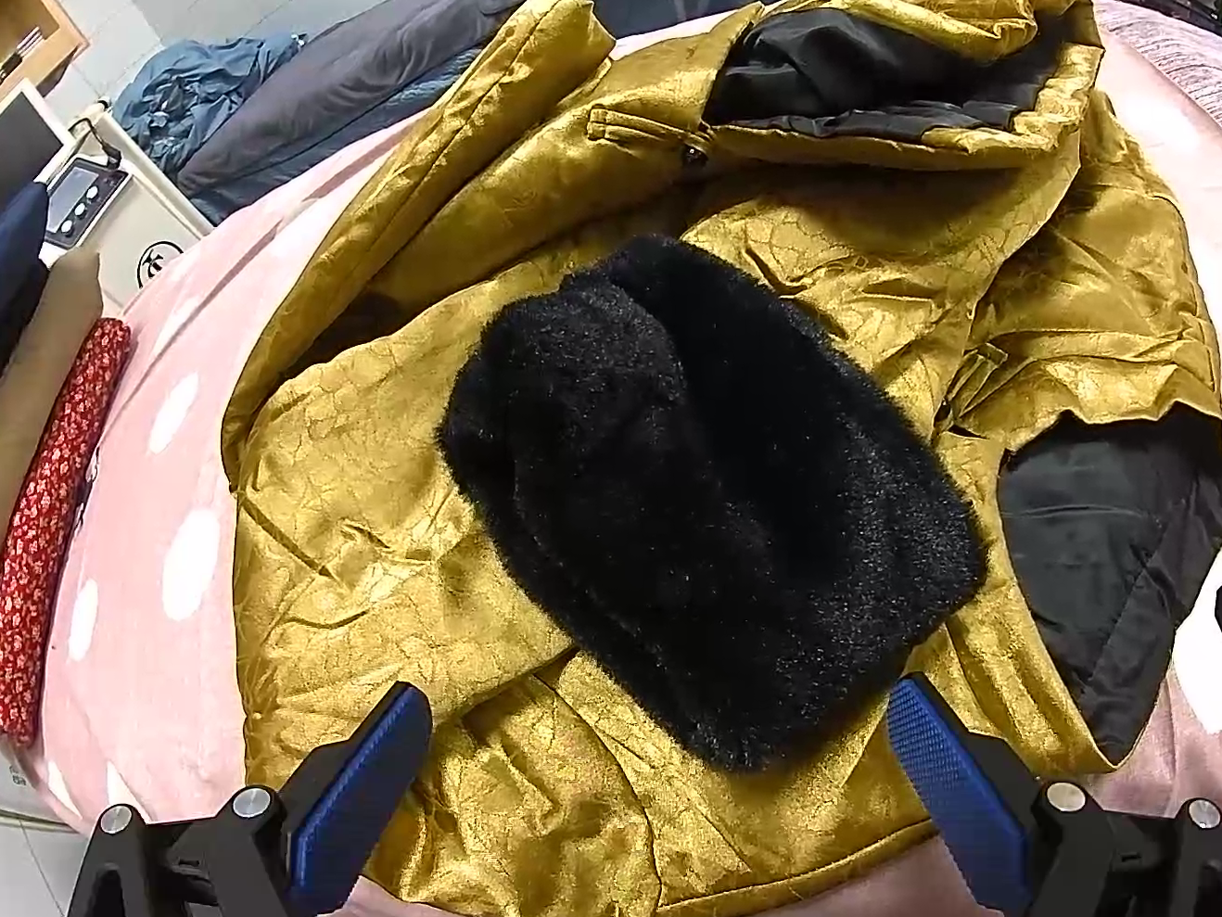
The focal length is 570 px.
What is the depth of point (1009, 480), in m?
0.197
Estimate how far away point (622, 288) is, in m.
0.200
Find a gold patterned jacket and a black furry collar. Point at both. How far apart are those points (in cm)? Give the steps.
Gold patterned jacket: pixel (369, 511), depth ≈ 21.9 cm
Black furry collar: pixel (709, 496), depth ≈ 16.2 cm
Gap across the image ≈ 13.7 cm
Depth gap = 21.9 − 16.2 = 5.7 cm
Straight-line distance = √(gap across the image² + depth gap²) = √(13.7² + 5.7²) = 14.8 cm
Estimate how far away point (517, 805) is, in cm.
18.0
